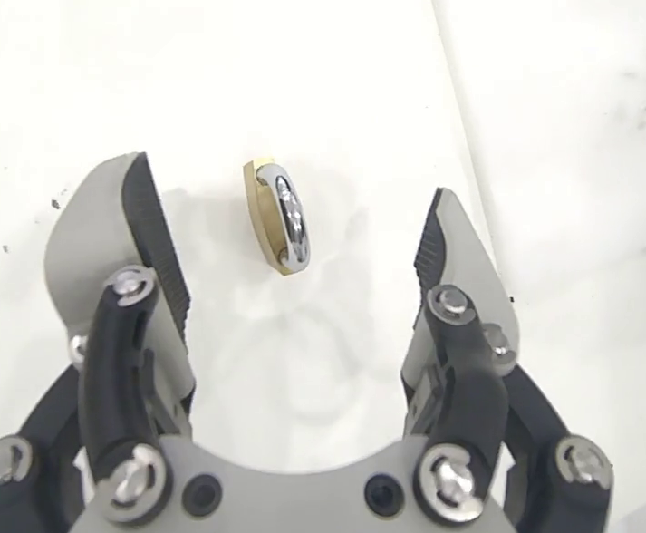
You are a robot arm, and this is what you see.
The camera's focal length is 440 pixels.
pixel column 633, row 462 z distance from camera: 27 cm
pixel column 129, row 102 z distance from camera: 16 cm
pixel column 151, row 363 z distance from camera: 8 cm
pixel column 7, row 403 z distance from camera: 17 cm
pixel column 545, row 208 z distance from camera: 22 cm
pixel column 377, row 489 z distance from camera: 7 cm
